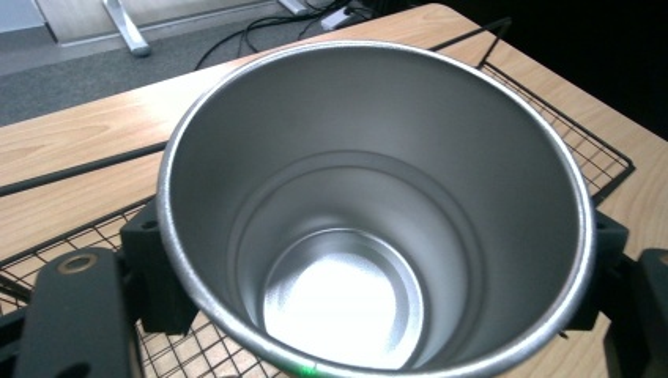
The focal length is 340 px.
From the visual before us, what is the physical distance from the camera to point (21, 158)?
27.9 centimetres

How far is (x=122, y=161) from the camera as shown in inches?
5.48

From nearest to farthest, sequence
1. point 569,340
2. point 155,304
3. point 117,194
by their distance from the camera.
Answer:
point 155,304
point 569,340
point 117,194

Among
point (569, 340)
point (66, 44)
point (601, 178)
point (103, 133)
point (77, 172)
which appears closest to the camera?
point (77, 172)

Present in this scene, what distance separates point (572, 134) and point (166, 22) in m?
1.72

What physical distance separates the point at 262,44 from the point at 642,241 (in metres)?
1.61

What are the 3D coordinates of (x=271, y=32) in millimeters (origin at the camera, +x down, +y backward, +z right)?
(-772, -1674, -307)

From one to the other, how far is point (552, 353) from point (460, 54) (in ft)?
1.22

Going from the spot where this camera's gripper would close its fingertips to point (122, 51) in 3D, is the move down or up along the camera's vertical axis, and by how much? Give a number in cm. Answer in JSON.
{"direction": "up", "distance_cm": 58.7}

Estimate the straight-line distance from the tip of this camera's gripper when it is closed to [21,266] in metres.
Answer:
0.26

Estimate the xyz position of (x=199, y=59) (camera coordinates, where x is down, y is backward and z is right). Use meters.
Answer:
(-0.564, -1.474, -0.584)

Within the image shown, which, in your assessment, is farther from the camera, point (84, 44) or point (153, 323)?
point (84, 44)

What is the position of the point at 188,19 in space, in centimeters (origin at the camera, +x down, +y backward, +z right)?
(-79.7, -159.5, -68.5)

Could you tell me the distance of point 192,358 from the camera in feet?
0.67

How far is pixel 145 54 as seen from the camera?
1.41m

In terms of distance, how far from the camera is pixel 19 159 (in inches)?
10.92

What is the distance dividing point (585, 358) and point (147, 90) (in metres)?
0.44

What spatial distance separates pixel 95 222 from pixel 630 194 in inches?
17.64

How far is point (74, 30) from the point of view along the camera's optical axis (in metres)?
1.41

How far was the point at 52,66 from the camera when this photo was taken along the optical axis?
133.4 centimetres

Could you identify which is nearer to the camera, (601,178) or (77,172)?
(77,172)

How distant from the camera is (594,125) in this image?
1.306 ft

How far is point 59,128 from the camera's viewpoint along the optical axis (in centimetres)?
30.2

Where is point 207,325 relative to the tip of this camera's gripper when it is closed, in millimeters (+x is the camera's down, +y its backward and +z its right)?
(85, -105, -91)

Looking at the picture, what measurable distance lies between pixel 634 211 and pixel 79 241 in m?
0.48

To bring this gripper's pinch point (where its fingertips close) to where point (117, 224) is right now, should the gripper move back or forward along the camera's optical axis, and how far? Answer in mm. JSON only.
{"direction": "forward", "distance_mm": 144}
